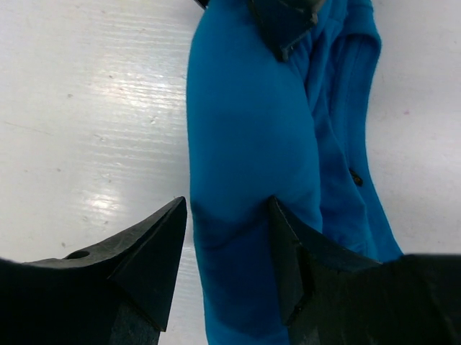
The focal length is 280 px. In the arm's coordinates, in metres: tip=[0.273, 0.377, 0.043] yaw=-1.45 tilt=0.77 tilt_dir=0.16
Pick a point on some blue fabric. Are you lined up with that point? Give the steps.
Blue fabric: pixel (276, 129)
Where the gripper would land, going straight down: (226, 206)
Error right in the picture ≈ 0.025 m
Error up in the picture ≈ 0.040 m
Picture right, in the arm's axes = (cos(yaw), sin(yaw)) = (cos(-1.45), sin(-1.45)) = (0.121, -0.993)
Picture up, in the arm's axes = (-sin(yaw), cos(yaw)) = (0.993, 0.121)
Move = error right × picture right + error up × picture up = 0.025 × (0.121, -0.993) + 0.040 × (0.993, 0.121) = (0.043, -0.020) m
Goal = tip + move = (0.273, 0.377) + (0.043, -0.020) = (0.316, 0.357) m
Distance to move = √(0.043² + (-0.020)²) = 0.047 m
Lined up (within 0.02 m)? 0.047 ≥ 0.02, so no
